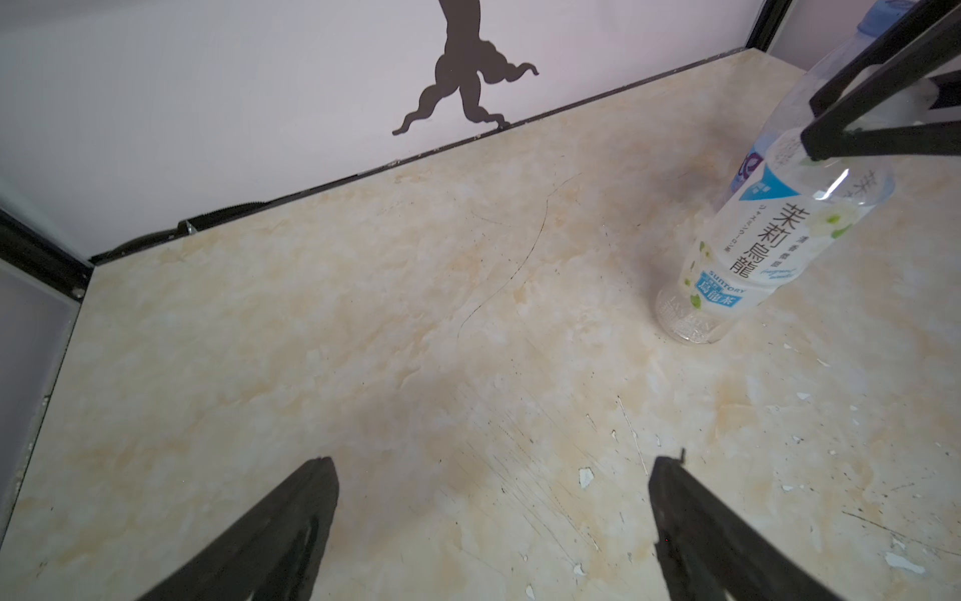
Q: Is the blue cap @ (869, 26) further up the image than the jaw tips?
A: yes
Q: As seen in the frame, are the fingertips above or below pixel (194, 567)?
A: above
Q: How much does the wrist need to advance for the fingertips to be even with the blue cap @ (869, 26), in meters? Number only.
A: 0.244
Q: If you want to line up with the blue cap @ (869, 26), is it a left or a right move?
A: right
